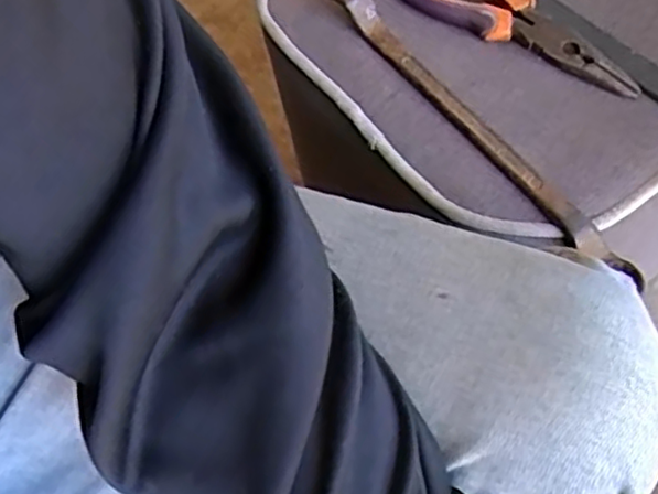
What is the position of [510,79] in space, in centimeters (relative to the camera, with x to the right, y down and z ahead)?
(10.9, -10.0, 42.7)

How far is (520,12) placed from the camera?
16.90 inches

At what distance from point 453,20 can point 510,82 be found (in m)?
0.053

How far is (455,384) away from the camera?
26.9 cm

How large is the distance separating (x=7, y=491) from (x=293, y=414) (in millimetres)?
198

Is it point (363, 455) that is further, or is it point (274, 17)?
point (274, 17)

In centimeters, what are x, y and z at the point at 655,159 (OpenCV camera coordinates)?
(18.1, -4.8, 39.2)

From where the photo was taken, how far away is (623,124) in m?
0.407

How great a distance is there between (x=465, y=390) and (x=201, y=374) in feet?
0.312

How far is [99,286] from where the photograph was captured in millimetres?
214

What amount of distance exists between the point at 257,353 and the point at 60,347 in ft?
0.202

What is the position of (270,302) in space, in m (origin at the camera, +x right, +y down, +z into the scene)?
(-0.018, 0.017, 0.235)

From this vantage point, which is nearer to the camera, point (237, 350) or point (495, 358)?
point (237, 350)

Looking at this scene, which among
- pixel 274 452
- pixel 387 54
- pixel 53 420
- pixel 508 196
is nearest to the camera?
pixel 274 452

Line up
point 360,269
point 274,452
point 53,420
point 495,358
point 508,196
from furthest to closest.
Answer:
1. point 508,196
2. point 53,420
3. point 360,269
4. point 495,358
5. point 274,452

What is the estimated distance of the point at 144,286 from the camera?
21.6 cm

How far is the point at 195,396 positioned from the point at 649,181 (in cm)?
27.4

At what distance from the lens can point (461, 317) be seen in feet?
0.906

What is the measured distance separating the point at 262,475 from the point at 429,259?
107 millimetres

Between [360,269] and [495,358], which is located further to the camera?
[360,269]

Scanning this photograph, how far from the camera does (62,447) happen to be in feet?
1.146

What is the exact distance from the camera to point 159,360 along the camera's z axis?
244mm

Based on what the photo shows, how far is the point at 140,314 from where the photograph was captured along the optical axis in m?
0.219
